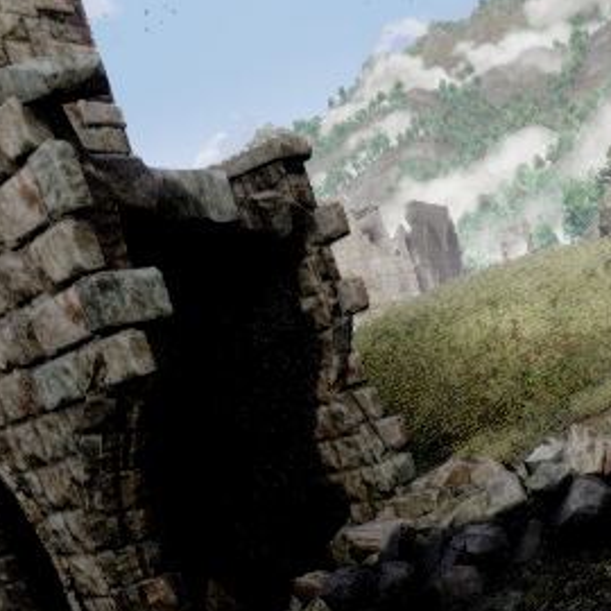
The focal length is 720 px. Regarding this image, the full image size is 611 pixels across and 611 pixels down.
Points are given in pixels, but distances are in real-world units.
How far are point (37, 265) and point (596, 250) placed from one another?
588 inches

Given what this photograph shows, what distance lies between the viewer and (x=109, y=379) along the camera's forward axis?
558 cm

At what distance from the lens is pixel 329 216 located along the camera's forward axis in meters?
8.63

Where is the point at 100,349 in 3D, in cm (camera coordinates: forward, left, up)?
(560, 140, -36)

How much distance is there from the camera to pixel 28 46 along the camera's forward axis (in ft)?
41.9

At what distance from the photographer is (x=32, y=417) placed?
6.64 meters

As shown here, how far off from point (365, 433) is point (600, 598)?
4.11 metres

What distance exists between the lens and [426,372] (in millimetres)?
15882

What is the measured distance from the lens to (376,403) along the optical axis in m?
8.69

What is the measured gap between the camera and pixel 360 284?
8.58m

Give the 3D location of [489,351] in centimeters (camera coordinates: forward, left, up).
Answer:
(1481, -388, -95)

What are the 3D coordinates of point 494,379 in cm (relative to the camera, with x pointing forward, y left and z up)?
(1430, -386, -147)

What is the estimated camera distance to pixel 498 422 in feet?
44.9

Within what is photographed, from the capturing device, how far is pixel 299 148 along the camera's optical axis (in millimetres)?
8707
